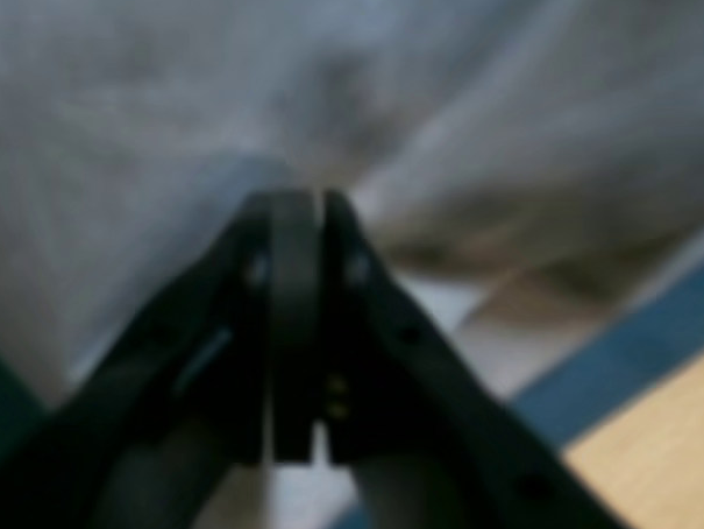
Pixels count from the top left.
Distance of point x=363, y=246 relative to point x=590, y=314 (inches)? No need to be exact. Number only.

3

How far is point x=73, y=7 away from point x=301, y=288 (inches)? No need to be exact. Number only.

2

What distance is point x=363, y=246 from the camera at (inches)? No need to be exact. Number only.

4

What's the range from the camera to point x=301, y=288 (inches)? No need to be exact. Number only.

4

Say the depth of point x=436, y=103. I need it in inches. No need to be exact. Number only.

5

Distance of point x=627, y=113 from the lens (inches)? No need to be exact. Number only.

5

